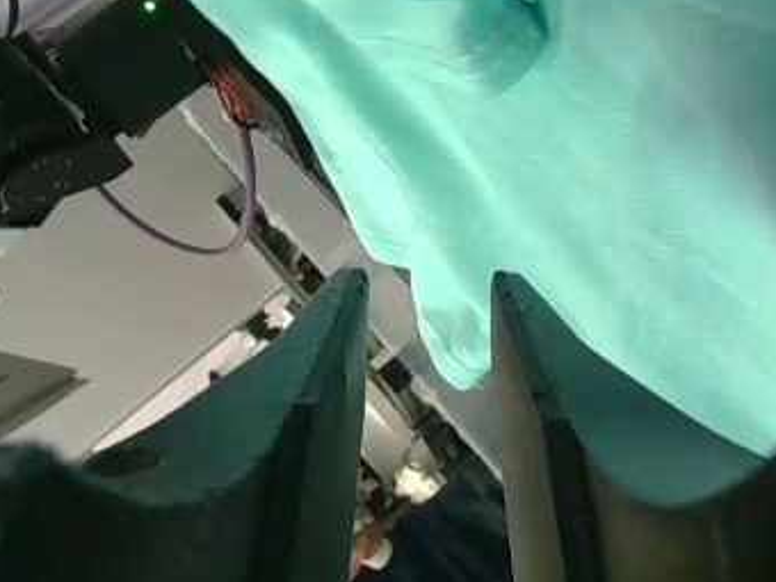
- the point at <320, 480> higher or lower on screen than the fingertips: lower
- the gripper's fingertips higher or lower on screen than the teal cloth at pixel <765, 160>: lower
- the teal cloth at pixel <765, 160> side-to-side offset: 5.0 cm right
